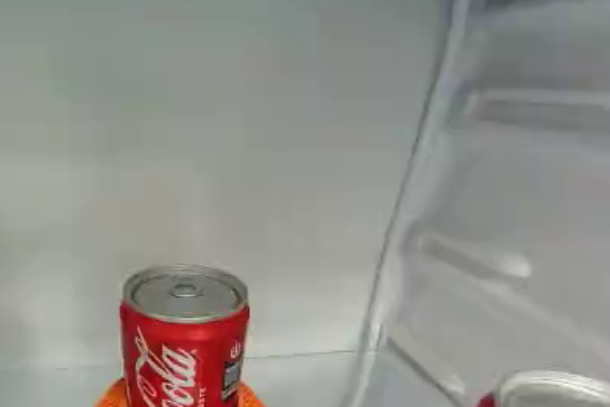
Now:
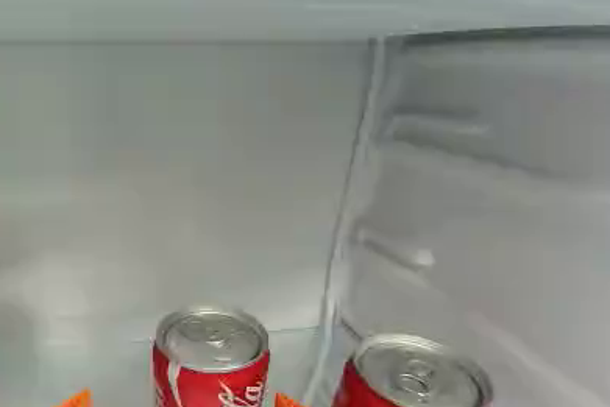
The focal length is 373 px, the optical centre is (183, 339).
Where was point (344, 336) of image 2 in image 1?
[393, 361]
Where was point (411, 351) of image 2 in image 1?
[587, 401]
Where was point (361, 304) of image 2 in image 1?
[418, 324]
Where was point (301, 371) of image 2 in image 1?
[334, 402]
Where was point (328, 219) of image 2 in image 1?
[380, 220]
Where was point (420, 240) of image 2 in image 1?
[512, 243]
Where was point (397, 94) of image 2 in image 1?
[478, 66]
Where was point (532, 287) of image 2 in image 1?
out of view
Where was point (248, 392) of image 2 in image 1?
moved
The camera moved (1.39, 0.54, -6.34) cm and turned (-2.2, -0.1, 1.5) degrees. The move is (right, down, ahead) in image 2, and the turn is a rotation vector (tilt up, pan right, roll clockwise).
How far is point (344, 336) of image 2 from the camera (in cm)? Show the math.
In image 1: (393, 361)
Lens distortion: small
Corrected for the turn = (393, 361) rotated by (2.2, 0.1, -1.5) degrees = (394, 341)
Shift in x = 394 - 344 = 50 px
Pixels from centre = 394 - 183 = 211 px
Depth = (focal length × move right - pixels from centre × move ahead) / shift = (373 × 1.39 - 211 × (-6.34)) / 50 = (518.47 - (-1337.74)) / 50 = 1856.21 / 50 = 37.1 cm
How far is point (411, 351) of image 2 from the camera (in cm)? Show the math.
In image 1: (587, 401)
Lens distortion: too large to triangulate
Estimated depth ≈ 17.2 cm
